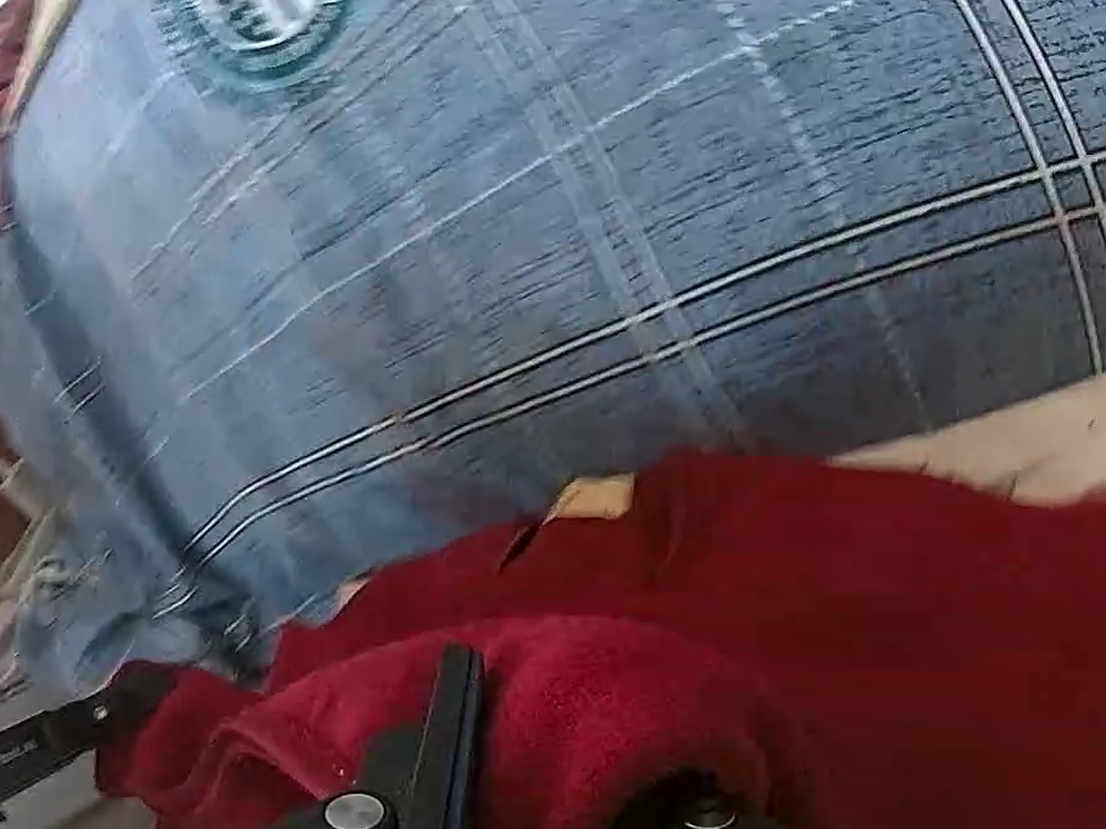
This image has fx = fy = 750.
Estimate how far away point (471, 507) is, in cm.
35.4
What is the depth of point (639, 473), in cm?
30.3
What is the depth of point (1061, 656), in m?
0.16
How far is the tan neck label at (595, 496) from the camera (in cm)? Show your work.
Physical size ≈ 3.3 cm
Opposite edges: (557, 496), (633, 496)
Size in pixels = 633 − 557 = 76 px
Depth = focal length × physical size / size in pixels = 750 × 3.3 / 76 = 32.6 cm
